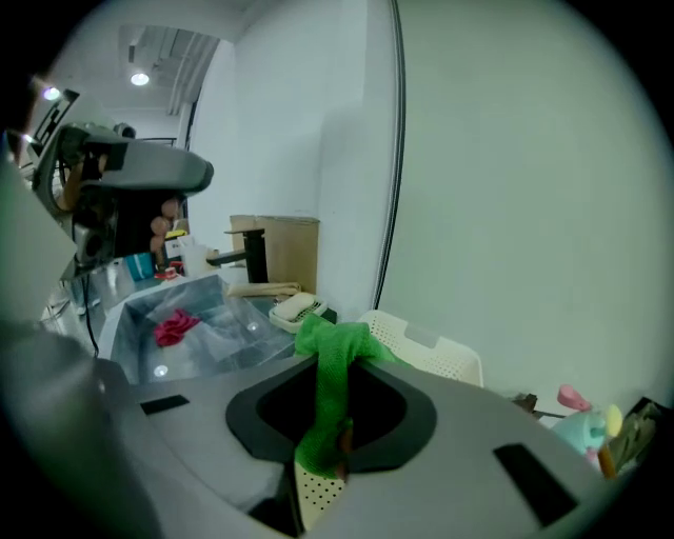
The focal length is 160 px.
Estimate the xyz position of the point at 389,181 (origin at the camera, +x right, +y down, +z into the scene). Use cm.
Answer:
(14.7, -26.2, 40.8)

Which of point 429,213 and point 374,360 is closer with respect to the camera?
point 374,360

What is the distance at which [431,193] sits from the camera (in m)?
0.379

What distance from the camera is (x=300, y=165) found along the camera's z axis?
0.393 m

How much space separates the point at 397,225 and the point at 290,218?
12.44 inches

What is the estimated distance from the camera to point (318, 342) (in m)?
0.101

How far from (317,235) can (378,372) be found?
1.108 feet

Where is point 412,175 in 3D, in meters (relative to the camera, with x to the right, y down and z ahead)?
(0.214, -0.281, 0.392)

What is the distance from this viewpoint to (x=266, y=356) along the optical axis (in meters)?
0.224

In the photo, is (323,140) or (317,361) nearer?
(317,361)

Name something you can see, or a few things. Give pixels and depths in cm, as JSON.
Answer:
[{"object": "basket", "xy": [436, 354], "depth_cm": 27.9}, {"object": "green towel", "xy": [319, 412], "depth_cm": 8.3}]

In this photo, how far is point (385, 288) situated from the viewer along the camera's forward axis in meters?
0.529

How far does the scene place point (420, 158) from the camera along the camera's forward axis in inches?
14.36

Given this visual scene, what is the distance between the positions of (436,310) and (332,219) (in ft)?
1.359

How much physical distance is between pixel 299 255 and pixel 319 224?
10.4 cm

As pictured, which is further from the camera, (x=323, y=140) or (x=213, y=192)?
(x=213, y=192)

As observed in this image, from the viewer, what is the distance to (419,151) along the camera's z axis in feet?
1.179

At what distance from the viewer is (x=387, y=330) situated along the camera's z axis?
339 millimetres
